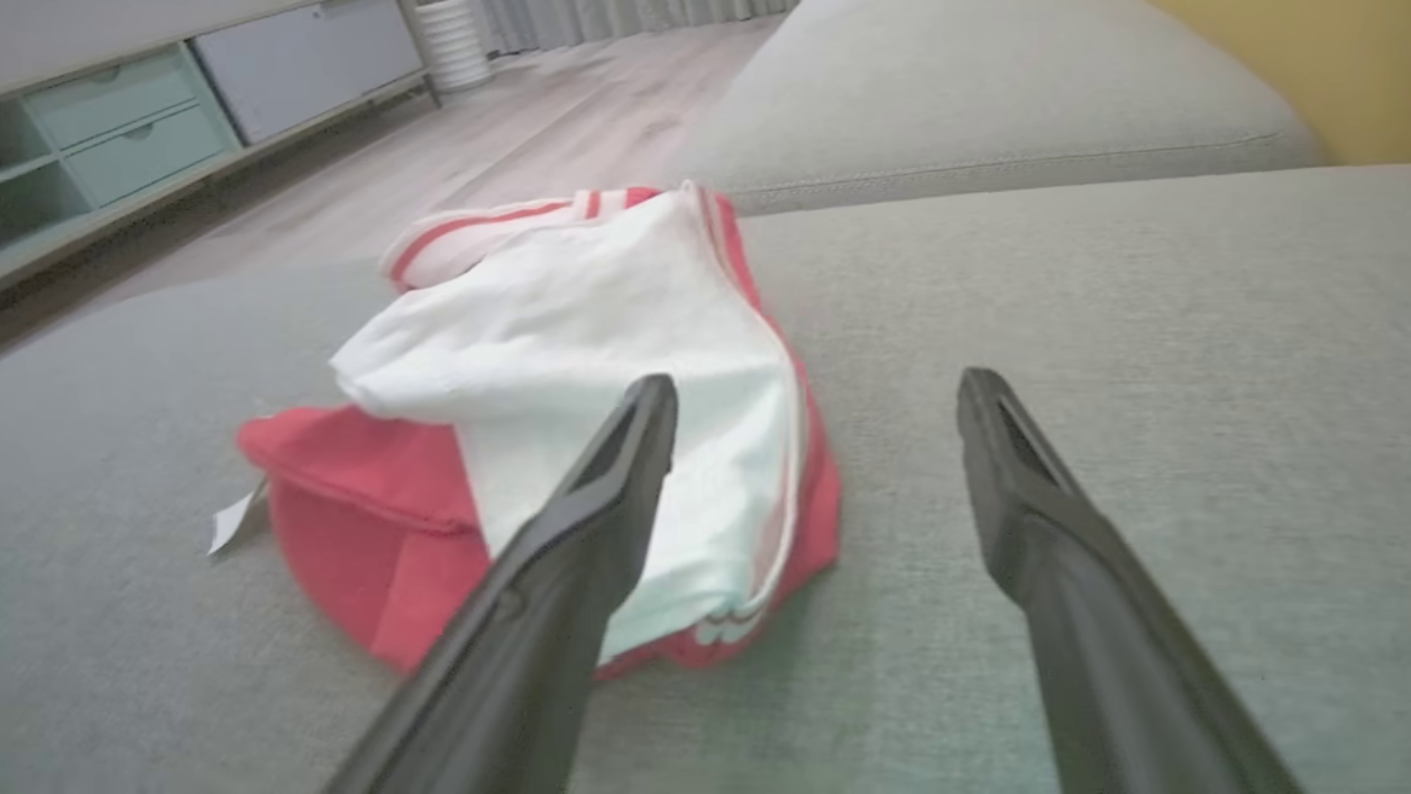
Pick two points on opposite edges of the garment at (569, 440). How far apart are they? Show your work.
Physical size ≈ 14.9 cm
Opposite edges: (286, 554), (789, 353)
Size in pixels = √((789 − 286)² + (554 − 353)²) = 542 px
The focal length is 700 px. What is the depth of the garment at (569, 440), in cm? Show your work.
Depth = focal length × physical size ÷ size in pixels = 700 × 14.9 ÷ 542 = 19.2 cm
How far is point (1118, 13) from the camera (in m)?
0.766
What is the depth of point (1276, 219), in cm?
31.3
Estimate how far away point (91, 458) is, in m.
0.300
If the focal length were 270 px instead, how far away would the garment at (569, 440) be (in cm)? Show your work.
Depth = focal length × physical size ÷ size in pixels = 270 × 14.9 ÷ 542 = 7.4 cm
